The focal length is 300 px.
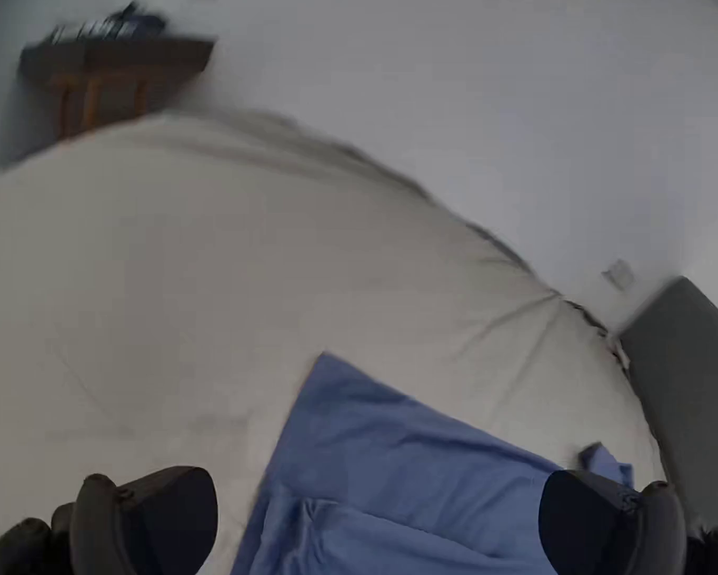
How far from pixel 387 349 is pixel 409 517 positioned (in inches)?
9.01

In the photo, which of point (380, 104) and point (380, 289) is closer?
point (380, 289)

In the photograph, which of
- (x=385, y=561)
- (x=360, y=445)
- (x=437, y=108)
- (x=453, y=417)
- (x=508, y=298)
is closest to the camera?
(x=385, y=561)

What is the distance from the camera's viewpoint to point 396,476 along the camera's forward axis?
10.57 inches

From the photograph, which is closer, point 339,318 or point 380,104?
point 339,318

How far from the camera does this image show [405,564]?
19.2 centimetres

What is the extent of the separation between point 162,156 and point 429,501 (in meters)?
0.860

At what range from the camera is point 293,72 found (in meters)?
0.950

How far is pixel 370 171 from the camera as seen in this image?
1.086 m

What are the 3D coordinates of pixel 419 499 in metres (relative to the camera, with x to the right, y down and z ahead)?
(0.061, 0.220, 0.254)

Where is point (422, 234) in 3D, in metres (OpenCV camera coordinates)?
(0.184, -0.158, 0.855)

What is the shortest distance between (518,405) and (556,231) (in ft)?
2.834

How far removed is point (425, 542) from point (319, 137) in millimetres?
1206

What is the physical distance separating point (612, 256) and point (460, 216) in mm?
691

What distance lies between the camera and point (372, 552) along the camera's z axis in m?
0.194

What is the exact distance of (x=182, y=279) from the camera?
1.172ft

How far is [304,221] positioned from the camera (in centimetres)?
61.2

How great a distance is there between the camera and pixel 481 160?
0.963 meters

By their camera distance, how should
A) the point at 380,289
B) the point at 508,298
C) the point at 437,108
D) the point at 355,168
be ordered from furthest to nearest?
the point at 355,168
the point at 437,108
the point at 508,298
the point at 380,289

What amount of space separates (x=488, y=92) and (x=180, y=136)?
3.229 feet

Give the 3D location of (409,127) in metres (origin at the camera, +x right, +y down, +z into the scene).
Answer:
(0.167, -0.577, 0.973)

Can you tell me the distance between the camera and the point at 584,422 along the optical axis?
1.587ft

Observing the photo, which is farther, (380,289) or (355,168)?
(355,168)
